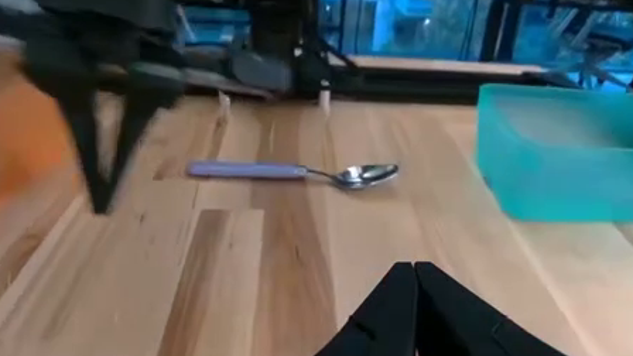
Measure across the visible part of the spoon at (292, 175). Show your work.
Actual size ≈ 16.2 cm
Edge pixels: (188, 174), (393, 177)
Apparent size = √((393 - 188)² + (177 - 174)²) = 205 px
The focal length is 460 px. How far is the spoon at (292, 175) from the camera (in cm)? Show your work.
Distance = focal length × actual size / apparent size = 460 × 16.2 / 205 = 36.4 cm
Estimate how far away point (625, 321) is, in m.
0.269
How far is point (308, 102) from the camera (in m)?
0.513
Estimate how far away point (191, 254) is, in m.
0.282
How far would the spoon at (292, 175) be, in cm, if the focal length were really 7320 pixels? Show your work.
Distance = focal length × actual size / apparent size = 7320 × 16.2 / 205 = 578.5 cm
